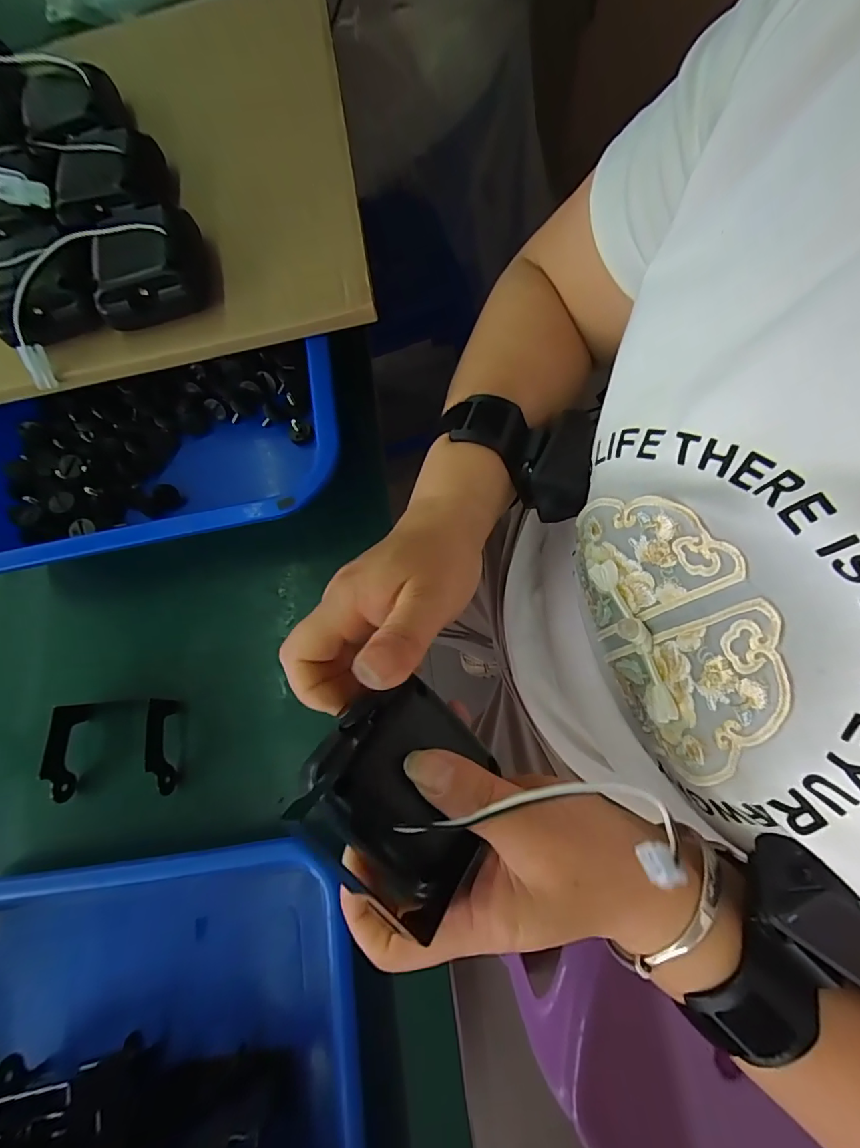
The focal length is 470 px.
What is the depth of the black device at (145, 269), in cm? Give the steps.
Edges: (152, 206), (152, 326)
True span ≈ 7.3 cm
Apparent span = 326 - 206 = 120 px
Depth = focal length × true span / apparent span = 470 × 7.3 / 120 = 28.6 cm
